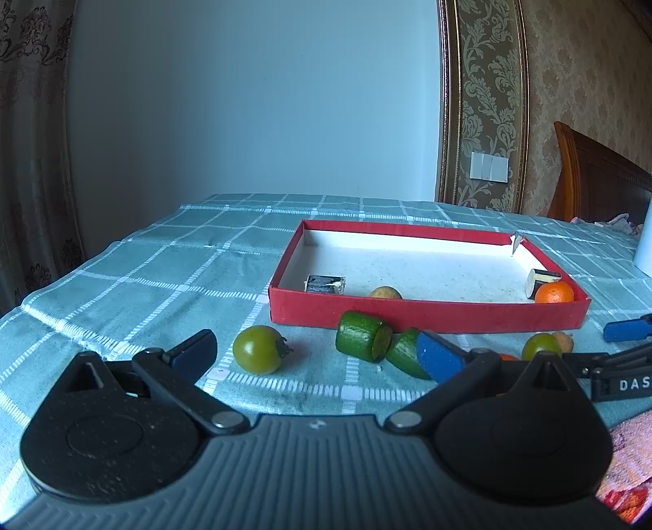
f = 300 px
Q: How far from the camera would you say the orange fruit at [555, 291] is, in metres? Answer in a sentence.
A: The estimated depth of the orange fruit at [555, 291] from the camera is 0.222 metres.
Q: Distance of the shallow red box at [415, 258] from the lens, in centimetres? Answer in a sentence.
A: From the viewpoint of this photo, the shallow red box at [415, 258] is 36.5 centimetres away.
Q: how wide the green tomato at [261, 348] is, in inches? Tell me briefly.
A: Edge to edge, the green tomato at [261, 348] spans 1.3 inches.
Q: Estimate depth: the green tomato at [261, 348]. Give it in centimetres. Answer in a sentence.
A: The green tomato at [261, 348] has a depth from the camera of 18.1 centimetres.
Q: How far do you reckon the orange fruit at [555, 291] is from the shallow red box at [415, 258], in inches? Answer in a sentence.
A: The segment joining the orange fruit at [555, 291] and the shallow red box at [415, 258] has a length of 7.1 inches.
